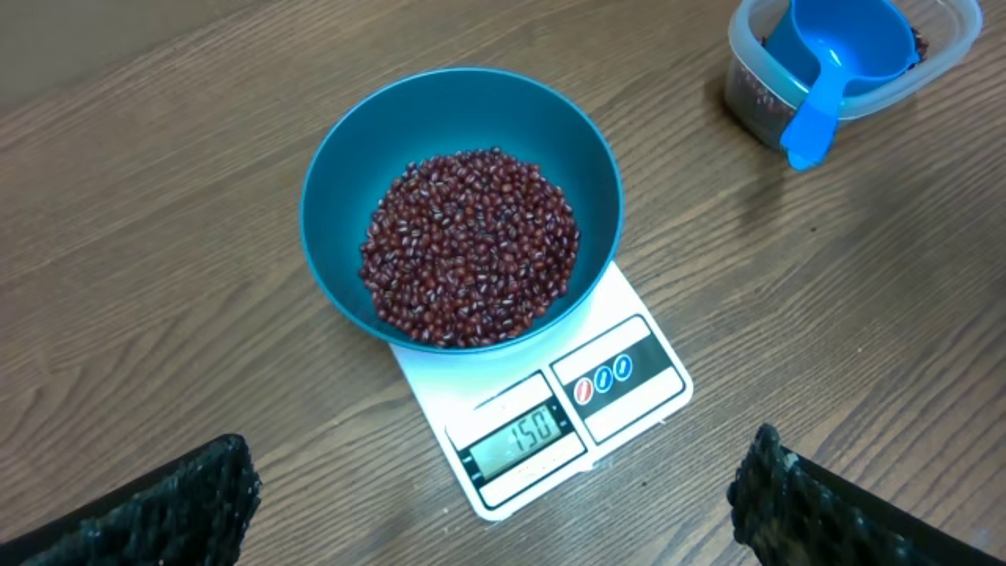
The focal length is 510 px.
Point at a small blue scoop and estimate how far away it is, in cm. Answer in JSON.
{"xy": [854, 33], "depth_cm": 37.0}
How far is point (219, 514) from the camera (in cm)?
8.4
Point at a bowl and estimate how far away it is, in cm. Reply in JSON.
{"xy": [448, 110], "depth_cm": 31.5}
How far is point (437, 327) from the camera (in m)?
0.282
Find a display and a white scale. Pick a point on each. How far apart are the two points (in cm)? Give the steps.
Display: pixel (528, 433), depth ≈ 30.4 cm
White scale: pixel (539, 403), depth ≈ 30.8 cm
Offset in the image plane ≈ 1.8 cm
Depth offset = 30.8 − 30.4 = 0.4 cm
Straight-line distance = √(offset in the image plane² + depth offset²) = √(1.8² + 0.4²) = 1.8 cm
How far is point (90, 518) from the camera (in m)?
0.063
